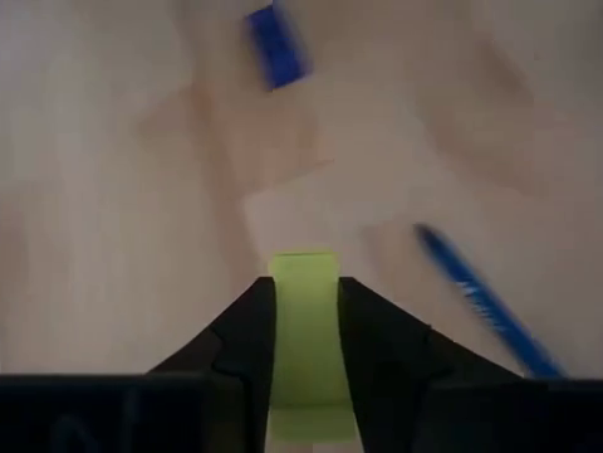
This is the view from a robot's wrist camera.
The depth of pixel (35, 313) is 193 mm.
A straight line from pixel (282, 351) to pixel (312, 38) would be 182 mm long.
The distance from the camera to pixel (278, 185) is 195 mm.
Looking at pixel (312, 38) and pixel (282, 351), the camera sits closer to pixel (282, 351).
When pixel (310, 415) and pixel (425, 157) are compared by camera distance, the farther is pixel (425, 157).
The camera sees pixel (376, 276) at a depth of 173 mm.
